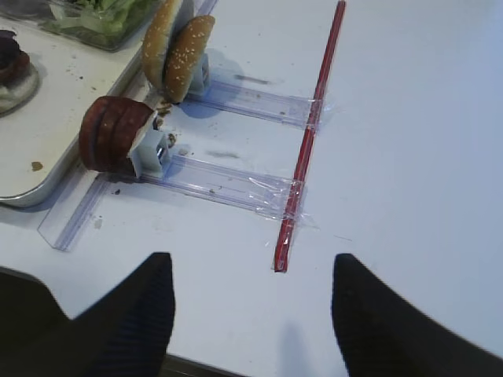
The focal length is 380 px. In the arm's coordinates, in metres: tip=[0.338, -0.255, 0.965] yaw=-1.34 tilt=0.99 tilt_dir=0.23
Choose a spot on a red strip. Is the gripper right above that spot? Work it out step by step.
Red strip: at (308, 137)
Where the gripper would land: (248, 352)
Error right in the picture ≈ 0.056 m
Error up in the picture ≈ 0.189 m
Picture right, in the arm's axes = (cos(yaw), sin(yaw)) = (cos(-1.34), sin(-1.34)) = (0.229, -0.973)
Picture up, in the arm's axes = (-sin(yaw), cos(yaw)) = (0.973, 0.229)
Move = error right × picture right + error up × picture up = 0.056 × (0.229, -0.973) + 0.189 × (0.973, 0.229) = (0.197, -0.011) m
Goal = tip + move = (0.338, -0.255) + (0.197, -0.011) = (0.535, -0.266) m
Distance to move = √(0.197² + (-0.011)²) = 0.197 m
Lined up (within 0.02 m)? 0.197 ≥ 0.02, so no
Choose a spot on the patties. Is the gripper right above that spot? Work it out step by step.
Patties: at (113, 143)
Where the gripper would land: (248, 352)
Error right in the picture ≈ -0.100 m
Error up in the picture ≈ 0.131 m
Picture right, in the arm's axes = (cos(yaw), sin(yaw)) = (cos(-1.34), sin(-1.34)) = (0.229, -0.973)
Picture up, in the arm's axes = (-sin(yaw), cos(yaw)) = (0.973, 0.229)
Move = error right × picture right + error up × picture up = -0.100 × (0.229, -0.973) + 0.131 × (0.973, 0.229) = (0.105, 0.127) m
Goal = tip + move = (0.338, -0.255) + (0.105, 0.127) = (0.443, -0.128) m
Distance to move = √(0.105² + 0.127²) = 0.165 m
Lined up (within 0.02 m)? 0.165 ≥ 0.02, so no
